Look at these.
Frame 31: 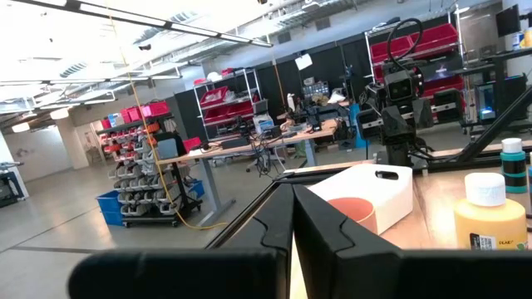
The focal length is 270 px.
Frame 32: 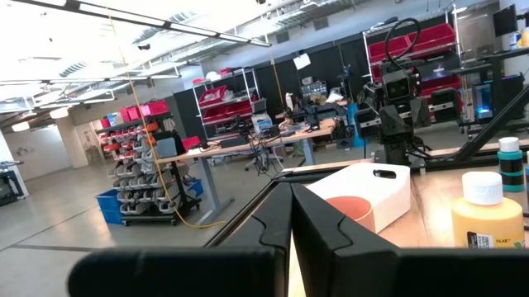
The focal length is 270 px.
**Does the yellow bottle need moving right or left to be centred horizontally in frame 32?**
Left.

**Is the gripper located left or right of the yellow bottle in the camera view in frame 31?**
Left.

